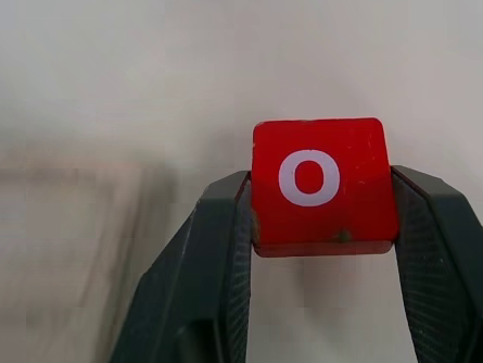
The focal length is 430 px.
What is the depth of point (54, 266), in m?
0.110
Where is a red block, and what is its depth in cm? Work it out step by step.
Pixel: (321, 189)
Edge pixels: (322, 119), (326, 253)
Size in pixels = √((326 − 322)² + (253 − 119)²) = 134 px
Actual size ≈ 3.2 cm
Depth = focal length × actual size / size in pixels = 430 × 3.2 / 134 = 10.3 cm
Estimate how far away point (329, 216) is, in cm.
9.4
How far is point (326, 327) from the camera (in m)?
0.103
